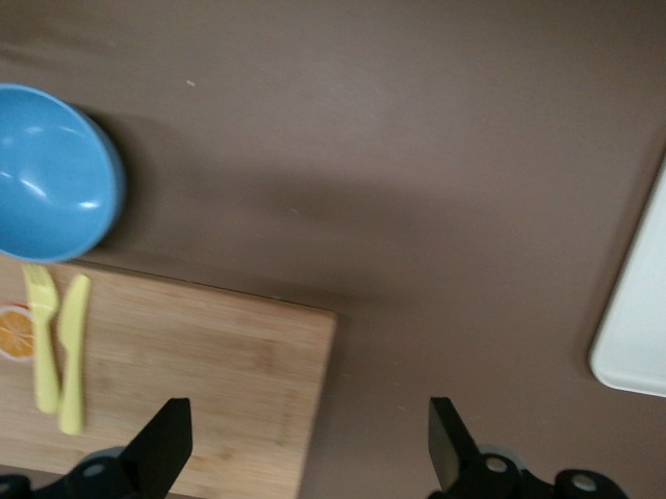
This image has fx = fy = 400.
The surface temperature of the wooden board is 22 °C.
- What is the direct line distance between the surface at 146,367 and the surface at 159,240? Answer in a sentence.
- I get 0.126 meters.
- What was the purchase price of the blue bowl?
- The photo cannot tell.
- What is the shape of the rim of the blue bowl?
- The rim of the bowl is round.
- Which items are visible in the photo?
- Bowl, wooden board, fork, knife, orange slice, white object, black gripper fingers
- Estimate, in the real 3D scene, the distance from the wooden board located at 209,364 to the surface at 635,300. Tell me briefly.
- 0.410 meters or so.
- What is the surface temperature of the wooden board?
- The surface temperature of the wooden board is 22 °C.
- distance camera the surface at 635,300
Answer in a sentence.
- I'd say 0.378 meters.
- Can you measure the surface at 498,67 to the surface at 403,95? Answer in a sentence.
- I'd say 0.082 meters.
